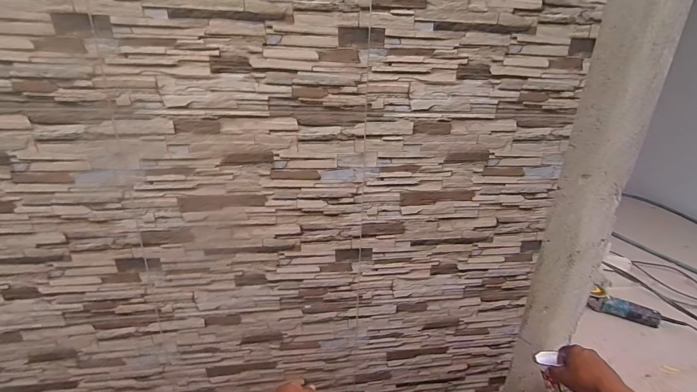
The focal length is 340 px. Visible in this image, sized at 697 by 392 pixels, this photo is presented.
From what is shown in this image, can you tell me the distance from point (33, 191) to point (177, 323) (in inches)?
13.28

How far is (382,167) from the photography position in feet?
2.040

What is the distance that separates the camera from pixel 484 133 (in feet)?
2.030

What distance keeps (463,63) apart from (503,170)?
223 mm

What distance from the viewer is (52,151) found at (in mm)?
543

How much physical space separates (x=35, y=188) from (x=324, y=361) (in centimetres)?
63.3

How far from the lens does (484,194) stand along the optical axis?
0.671 meters

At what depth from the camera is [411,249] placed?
697 millimetres

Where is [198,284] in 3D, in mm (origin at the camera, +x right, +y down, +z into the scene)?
(-287, 170, 668)

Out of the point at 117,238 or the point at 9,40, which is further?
the point at 117,238

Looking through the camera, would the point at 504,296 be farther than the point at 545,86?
Yes

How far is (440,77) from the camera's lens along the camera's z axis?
57.0 cm

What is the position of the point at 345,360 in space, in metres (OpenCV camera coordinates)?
(-0.005, 0.376, 0.790)

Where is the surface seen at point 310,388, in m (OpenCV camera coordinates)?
(-0.070, 0.363, 0.654)

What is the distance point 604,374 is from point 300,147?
61.2cm

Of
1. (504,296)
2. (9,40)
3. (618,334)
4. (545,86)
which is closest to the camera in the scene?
(9,40)

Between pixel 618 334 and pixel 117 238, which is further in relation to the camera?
pixel 618 334

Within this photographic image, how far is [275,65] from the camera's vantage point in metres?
0.533

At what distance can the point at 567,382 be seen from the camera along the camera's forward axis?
568mm

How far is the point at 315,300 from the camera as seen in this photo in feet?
2.353

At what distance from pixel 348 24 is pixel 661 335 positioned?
145.1cm

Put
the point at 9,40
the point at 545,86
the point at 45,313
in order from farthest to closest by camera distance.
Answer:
the point at 45,313
the point at 545,86
the point at 9,40

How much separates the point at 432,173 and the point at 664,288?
1519mm
